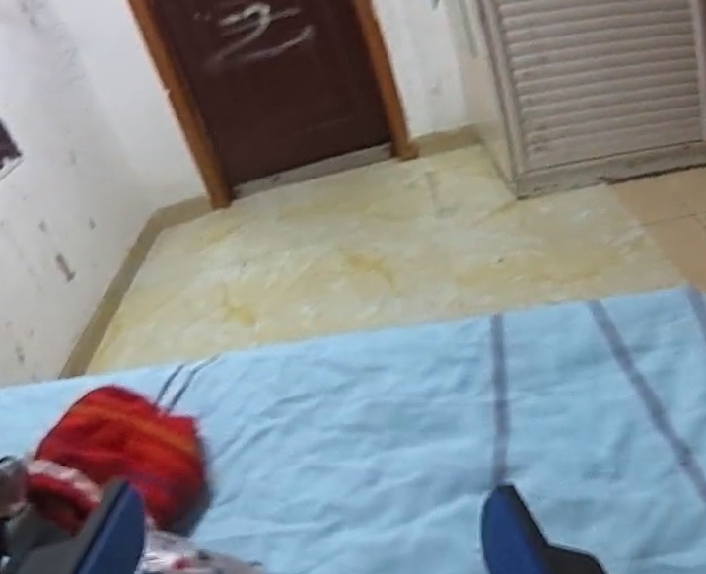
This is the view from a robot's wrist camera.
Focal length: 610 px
Is it point (459,48) or point (164,160) that's farther from the camera?
=> I'd go with point (164,160).
Camera distance of point (99,199)? Report lengths in feet.
=> Estimated at 7.2 feet.
In terms of distance from the camera, does point (322,113) exceed point (454,353)?
=> Yes
